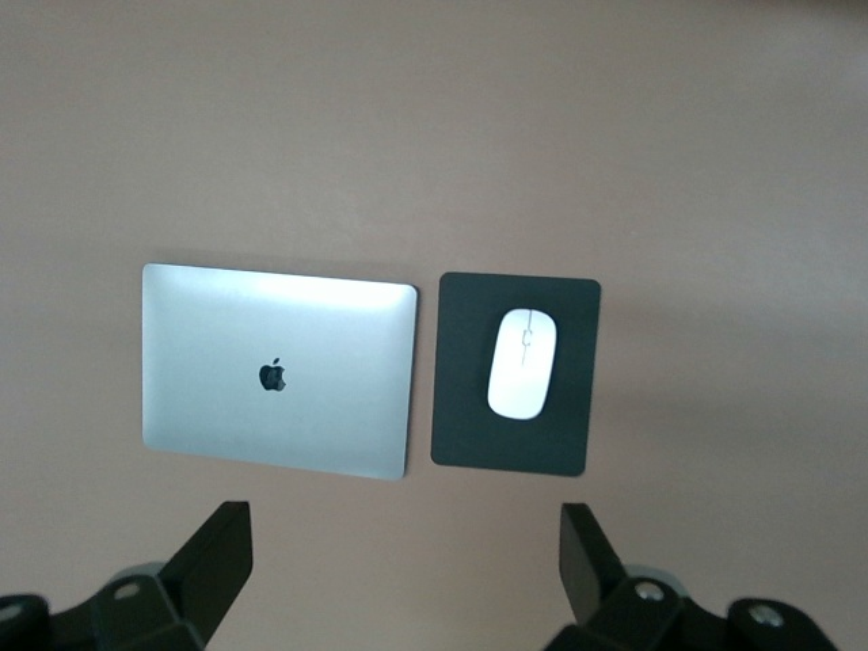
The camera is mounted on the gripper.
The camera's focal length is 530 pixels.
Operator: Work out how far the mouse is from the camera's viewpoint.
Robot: Roughly 21.0 inches.
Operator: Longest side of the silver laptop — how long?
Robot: Around 12.1 inches, longest side.
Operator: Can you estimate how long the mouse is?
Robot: I'd guess 4.5 inches.
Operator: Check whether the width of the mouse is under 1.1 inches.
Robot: no
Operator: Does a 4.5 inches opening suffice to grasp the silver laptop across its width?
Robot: no
